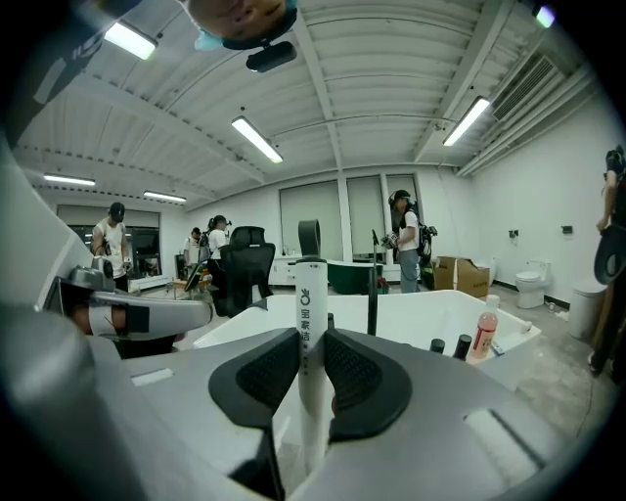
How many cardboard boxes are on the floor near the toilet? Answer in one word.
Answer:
One
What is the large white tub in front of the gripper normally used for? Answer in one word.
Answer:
Bathing
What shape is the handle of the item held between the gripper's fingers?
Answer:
It is long and straight, like a stick.
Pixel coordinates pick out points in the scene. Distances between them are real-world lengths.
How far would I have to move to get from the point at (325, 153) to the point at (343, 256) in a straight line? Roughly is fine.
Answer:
About 2.3 metres.
